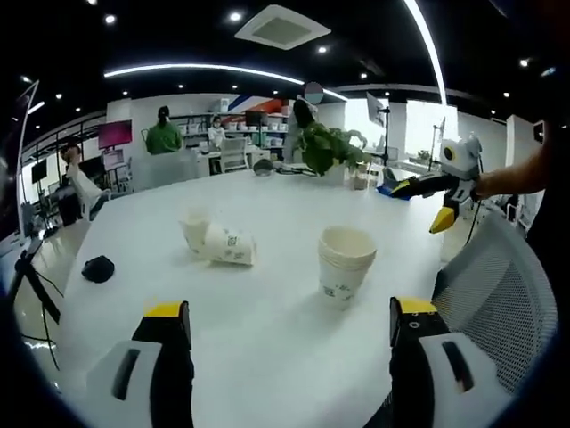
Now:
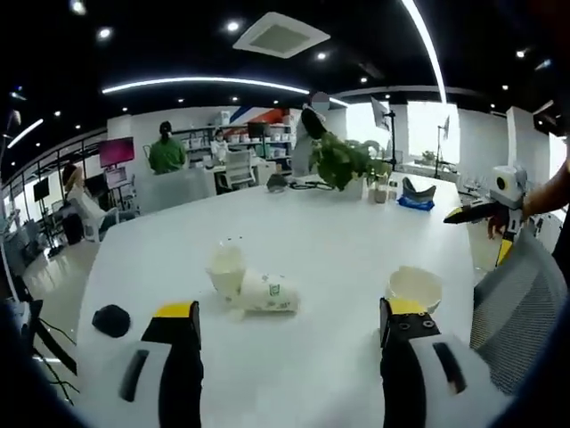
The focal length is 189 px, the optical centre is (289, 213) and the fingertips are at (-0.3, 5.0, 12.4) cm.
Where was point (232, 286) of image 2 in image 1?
[199, 239]
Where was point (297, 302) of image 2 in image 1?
[251, 253]
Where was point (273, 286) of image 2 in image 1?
[231, 238]
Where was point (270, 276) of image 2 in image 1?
[231, 230]
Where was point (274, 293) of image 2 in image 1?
[232, 244]
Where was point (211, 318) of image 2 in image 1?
[181, 267]
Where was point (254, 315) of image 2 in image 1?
[216, 266]
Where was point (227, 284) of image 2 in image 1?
[194, 237]
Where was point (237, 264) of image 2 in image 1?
[204, 218]
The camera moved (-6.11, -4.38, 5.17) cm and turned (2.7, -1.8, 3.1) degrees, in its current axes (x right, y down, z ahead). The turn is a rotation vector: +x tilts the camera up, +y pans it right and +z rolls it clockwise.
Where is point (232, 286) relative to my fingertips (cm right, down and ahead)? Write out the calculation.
Match in image 1: (199, 239)
Lens distortion: too large to triangulate
Estimated depth ≈ 26.4 cm
Right of the camera ≈ -8.6 cm
Down from the camera ≈ 11.2 cm
From the fingertips = (right, down, depth) - fingertips = (-8.6, 11.2, 26.4) - (-0.3, 5.0, 12.4) = (-8.3, 6.2, 14.0) cm
Between the fingers? no
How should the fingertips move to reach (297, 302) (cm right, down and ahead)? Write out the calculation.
Match in image 1: (251, 253)
Lens distortion: small
Without the rotation = (251, 253) rotated by (-2.7, 1.8, -3.1) degrees = (259, 264)
Shift in x = 259 - 297 = -38 px
Pixels from centre = 259 - 289 = -30 px
Depth = (focal length · move right - pixels from centre · move ahead) / shift = (189 · (-6.11) - (-30) · 5.17) / (-38) = (-1154.79 - (-155.1)) / (-38) = -999.69 / (-38) = 26.3 cm
Right of the camera ≈ 1.3 cm
Down from the camera ≈ 13.5 cm
From the fingertips = (right, down, depth) - fingertips = (1.3, 13.5, 26.3) - (-0.3, 5.0, 12.4) = (1.6, 8.5, 13.9) cm
Between the fingers? no
